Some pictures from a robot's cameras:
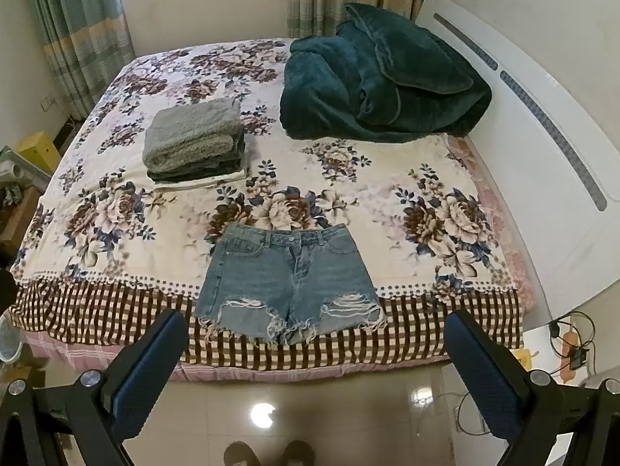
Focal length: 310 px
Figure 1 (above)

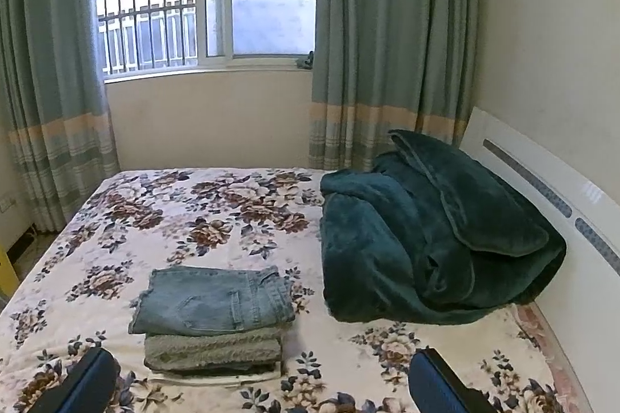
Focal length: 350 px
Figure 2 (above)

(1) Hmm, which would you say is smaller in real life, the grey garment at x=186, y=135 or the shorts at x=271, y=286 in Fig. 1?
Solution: the grey garment
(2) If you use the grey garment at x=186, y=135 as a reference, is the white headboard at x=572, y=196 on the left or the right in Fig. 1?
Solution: right
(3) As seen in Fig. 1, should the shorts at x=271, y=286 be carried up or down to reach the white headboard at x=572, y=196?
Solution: up
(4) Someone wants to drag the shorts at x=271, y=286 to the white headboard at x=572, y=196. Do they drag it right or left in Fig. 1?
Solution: right
